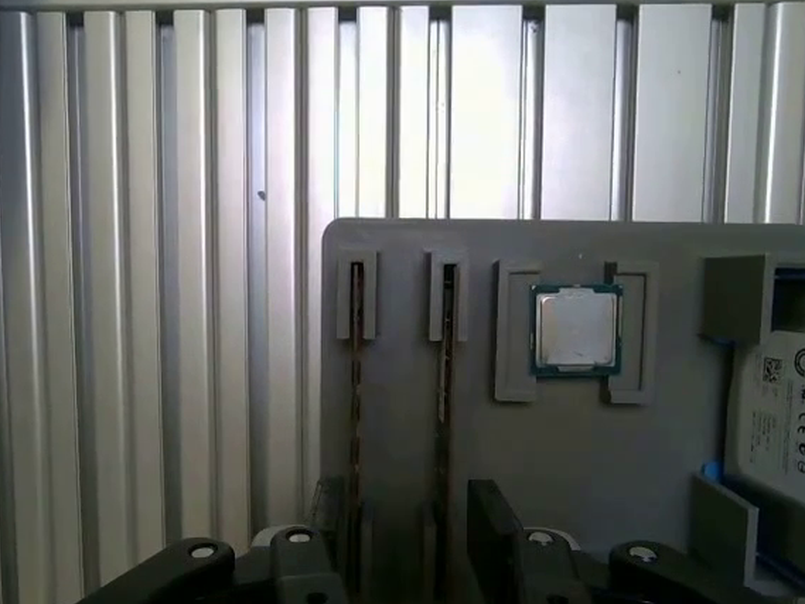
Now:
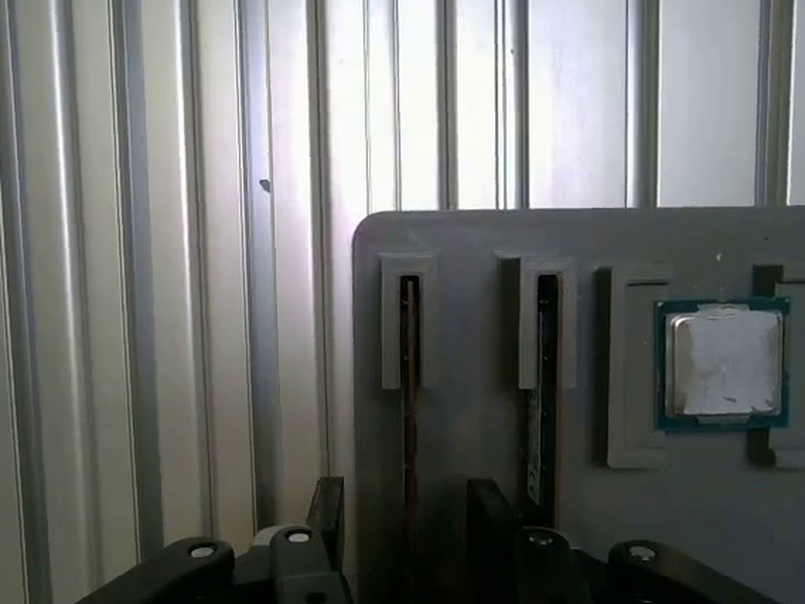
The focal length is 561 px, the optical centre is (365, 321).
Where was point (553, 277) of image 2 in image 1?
[454, 266]
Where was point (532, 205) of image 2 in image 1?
[450, 217]
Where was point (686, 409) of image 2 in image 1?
[549, 360]
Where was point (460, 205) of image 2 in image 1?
[400, 216]
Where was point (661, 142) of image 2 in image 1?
[544, 172]
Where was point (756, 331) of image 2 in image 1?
[598, 307]
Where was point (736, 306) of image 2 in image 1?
[585, 289]
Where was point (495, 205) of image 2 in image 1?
[425, 217]
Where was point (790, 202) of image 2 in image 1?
[633, 219]
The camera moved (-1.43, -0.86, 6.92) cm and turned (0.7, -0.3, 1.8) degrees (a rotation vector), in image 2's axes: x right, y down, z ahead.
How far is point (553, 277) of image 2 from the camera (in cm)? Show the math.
In image 1: (454, 266)
Lens distortion: small
With the camera's turn undone = (454, 266) rotated by (-0.7, 0.3, -1.8) degrees = (455, 270)
Disparity in x = 455 - 553 = -98 px
Pixels from centre = 455 - 365 = 90 px
Depth = (focal length · move right - pixels from centre · move ahead) / disparity = (561 · (-1.43) - 90 · 6.92) / (-98) = (-802.23 - 622.8) / (-98) = -1425.03 / (-98) = 14.5 cm
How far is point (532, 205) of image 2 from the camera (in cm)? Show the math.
In image 1: (450, 217)
Lens distortion: small
With the camera's turn undone = (450, 217) rotated by (-0.7, 0.3, -1.8) degrees = (450, 221)
Disparity in x = 450 - 532 = -82 px
Pixels from centre = 450 - 365 = 85 px
Depth = (focal length · move right - pixels from centre · move ahead) / disparity = (561 · (-1.43) - 85 · 6.92) / (-82) = (-802.23 - 588.2) / (-82) = -1390.43 / (-82) = 17.0 cm
